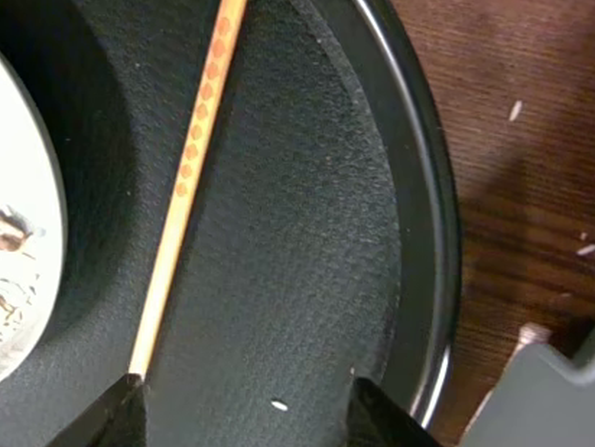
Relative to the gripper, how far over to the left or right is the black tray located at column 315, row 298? 0.030 metres to the right
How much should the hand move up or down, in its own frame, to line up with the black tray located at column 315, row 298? 0.031 metres down
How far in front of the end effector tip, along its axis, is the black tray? 0.085 metres
